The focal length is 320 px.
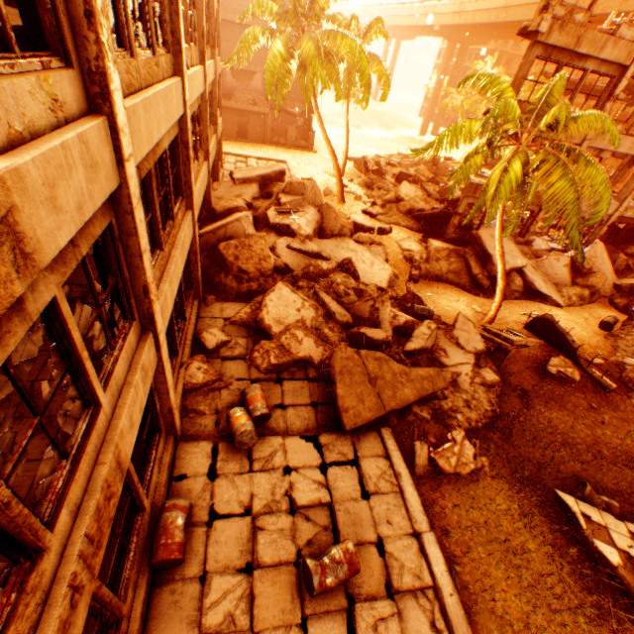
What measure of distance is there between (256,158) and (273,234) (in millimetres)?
16947

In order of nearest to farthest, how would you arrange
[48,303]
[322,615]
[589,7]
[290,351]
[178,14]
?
1. [48,303]
2. [322,615]
3. [178,14]
4. [290,351]
5. [589,7]

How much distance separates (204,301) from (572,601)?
39.9 ft

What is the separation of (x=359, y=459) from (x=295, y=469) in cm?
155

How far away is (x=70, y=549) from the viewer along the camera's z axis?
9.53 ft

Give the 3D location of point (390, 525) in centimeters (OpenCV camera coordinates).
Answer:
(155, 438, 666)

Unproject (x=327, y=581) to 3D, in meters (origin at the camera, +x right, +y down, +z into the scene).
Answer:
(0.17, 4.43, 5.32)

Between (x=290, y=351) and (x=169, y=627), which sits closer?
(x=169, y=627)

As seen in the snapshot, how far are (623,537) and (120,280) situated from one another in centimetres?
1213

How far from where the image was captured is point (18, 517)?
7.37ft

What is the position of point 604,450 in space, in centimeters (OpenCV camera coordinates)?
(911, 422, 1003)

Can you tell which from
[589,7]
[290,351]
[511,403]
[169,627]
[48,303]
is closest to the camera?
[48,303]

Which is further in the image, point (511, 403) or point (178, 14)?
point (511, 403)

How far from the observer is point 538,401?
37.2ft

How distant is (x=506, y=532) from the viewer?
713cm

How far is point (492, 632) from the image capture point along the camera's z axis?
5.74 metres

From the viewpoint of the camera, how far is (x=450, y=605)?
5742 mm

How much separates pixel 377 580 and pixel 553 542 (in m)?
4.11

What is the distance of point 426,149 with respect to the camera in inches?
415

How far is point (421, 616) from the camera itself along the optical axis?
18.4ft

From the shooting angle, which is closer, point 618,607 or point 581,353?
point 618,607

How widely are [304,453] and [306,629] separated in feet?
9.93

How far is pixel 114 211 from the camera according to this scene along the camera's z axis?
3.82 metres
